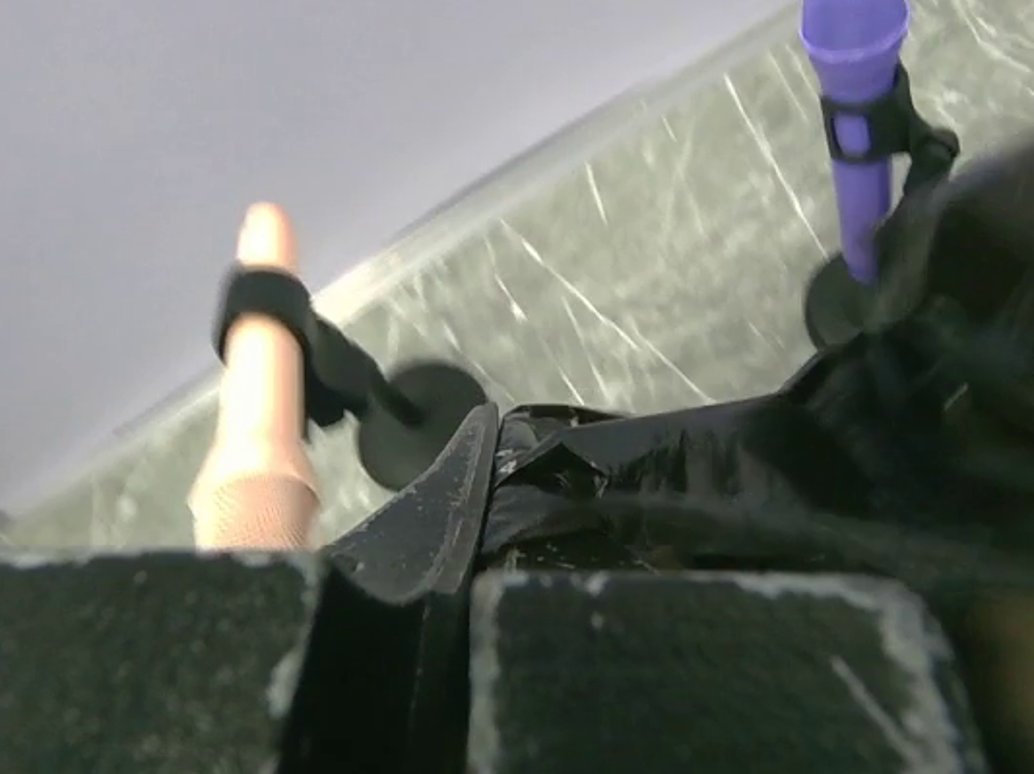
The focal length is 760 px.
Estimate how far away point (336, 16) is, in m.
0.51
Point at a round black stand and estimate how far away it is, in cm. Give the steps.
Position in the image: (423, 404)
Opposite edges: (366, 470), (454, 367)
Size in the image = sqrt((454 - 366)^2 + (470 - 367)^2) = 135 px
Real size: about 10.5 cm
Depth = focal length * real size / size in the image = 760 * 10.5 / 135 = 59.1 cm
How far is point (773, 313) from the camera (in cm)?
57.6
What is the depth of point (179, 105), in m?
0.50
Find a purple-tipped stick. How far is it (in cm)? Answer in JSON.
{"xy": [854, 16], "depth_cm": 34.5}
